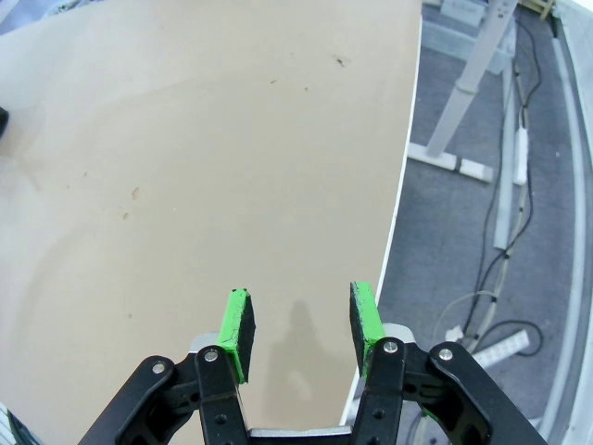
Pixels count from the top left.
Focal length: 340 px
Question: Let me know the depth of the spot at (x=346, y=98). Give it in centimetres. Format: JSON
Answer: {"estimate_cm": 28.0}

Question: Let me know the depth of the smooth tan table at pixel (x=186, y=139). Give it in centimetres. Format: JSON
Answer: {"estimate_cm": 28.9}

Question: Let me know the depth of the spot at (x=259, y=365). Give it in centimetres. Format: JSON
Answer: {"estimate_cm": 23.1}

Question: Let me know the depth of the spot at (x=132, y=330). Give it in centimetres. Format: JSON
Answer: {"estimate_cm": 24.9}

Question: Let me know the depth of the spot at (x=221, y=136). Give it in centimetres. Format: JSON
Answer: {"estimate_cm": 28.5}

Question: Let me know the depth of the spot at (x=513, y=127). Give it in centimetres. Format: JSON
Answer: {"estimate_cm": 118.0}

